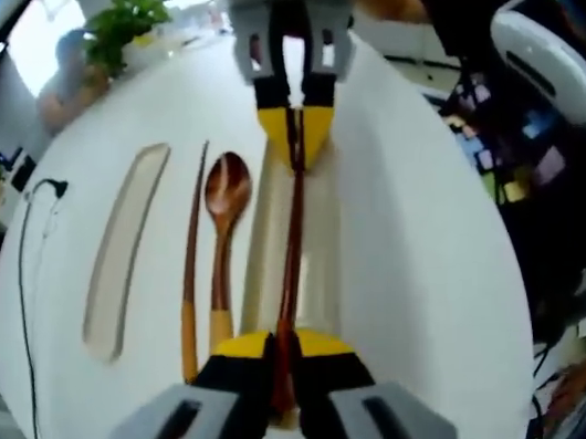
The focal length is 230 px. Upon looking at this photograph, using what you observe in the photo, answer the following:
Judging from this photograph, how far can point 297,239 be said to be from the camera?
0.15 meters

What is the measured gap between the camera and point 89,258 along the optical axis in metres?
0.18

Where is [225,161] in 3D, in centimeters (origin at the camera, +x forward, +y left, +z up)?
(18.4, 5.7, 4.9)

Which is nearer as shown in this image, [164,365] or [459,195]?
[164,365]

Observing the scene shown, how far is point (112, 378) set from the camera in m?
0.11

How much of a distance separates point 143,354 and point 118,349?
3.0cm

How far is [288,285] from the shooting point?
131 mm

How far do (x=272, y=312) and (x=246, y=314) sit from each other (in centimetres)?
1.7

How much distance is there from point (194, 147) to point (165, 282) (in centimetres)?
15.2

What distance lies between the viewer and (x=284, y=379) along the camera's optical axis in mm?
103

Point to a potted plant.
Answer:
[124,22]

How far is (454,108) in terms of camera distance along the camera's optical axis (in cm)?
26.0

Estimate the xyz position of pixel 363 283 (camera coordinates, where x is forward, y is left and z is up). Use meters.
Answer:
(0.138, -0.045, -0.040)

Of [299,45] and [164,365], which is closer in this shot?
[164,365]

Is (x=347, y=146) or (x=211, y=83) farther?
(x=211, y=83)

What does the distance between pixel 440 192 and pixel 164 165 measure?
0.912 ft

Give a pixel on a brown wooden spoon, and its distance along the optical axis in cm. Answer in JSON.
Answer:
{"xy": [222, 205], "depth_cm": 16.9}

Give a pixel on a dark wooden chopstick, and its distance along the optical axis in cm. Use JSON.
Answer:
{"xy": [292, 244], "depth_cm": 14.4}

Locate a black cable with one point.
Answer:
(22, 265)

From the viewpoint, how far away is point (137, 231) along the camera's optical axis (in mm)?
184

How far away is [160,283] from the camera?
0.508 ft
